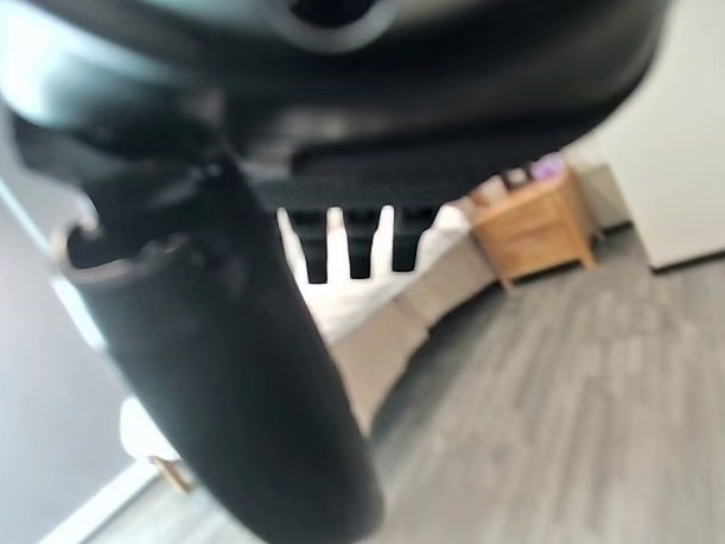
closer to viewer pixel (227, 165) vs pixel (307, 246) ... Pixel (227, 165).
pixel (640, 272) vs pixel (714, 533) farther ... Pixel (640, 272).
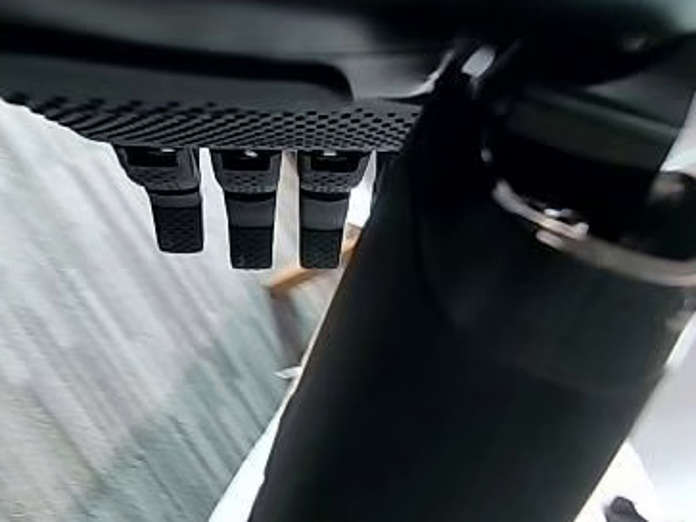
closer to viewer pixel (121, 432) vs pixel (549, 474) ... Pixel (549, 474).
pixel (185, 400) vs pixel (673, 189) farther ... Pixel (185, 400).
